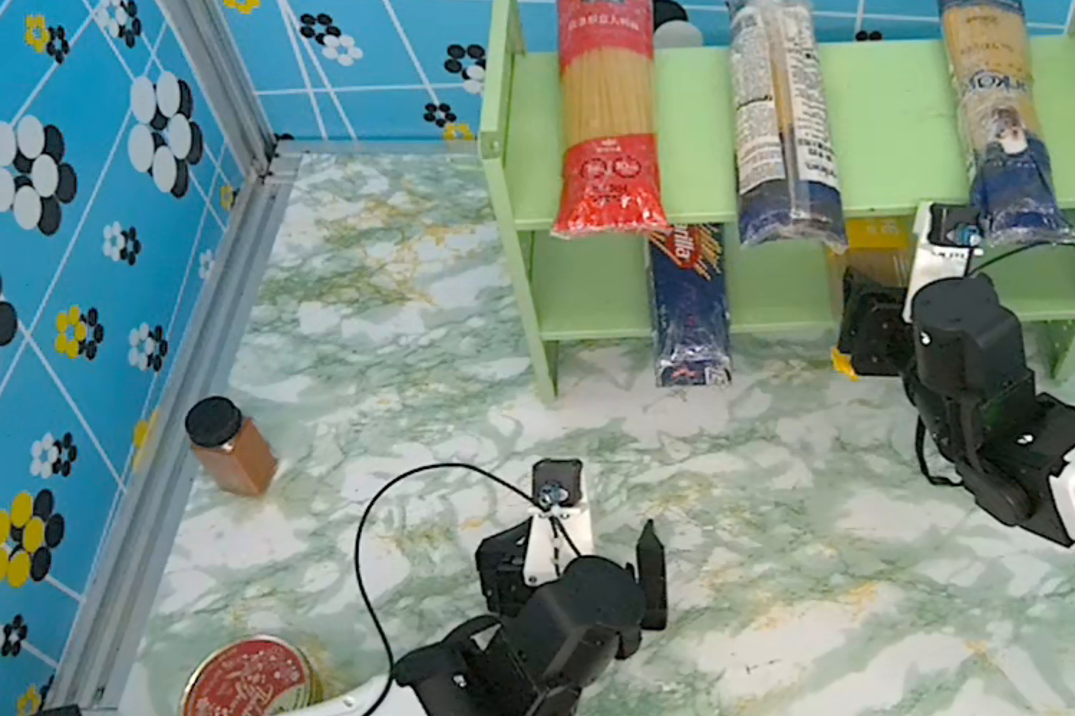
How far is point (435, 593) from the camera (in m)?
0.90
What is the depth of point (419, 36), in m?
1.15
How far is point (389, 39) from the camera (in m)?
1.15
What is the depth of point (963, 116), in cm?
84.4
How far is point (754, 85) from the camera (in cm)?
84.6
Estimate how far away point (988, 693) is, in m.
0.84
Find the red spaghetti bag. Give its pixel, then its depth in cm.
(609, 165), 77.7 cm
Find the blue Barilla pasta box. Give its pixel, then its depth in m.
(691, 309), 0.880 m
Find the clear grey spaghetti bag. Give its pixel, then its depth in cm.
(787, 172), 78.5 cm
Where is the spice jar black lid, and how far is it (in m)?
(213, 421), 0.897 m
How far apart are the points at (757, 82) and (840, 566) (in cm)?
42.0
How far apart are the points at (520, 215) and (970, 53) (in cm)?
39.3
